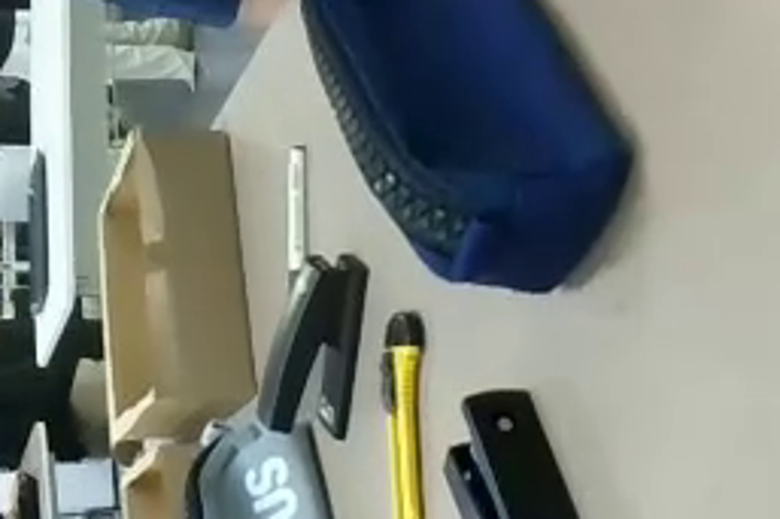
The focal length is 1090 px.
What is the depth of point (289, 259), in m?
0.77
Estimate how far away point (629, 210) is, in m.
0.43
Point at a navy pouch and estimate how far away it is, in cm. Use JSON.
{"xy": [474, 101], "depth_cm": 44.0}
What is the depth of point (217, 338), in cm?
87.7
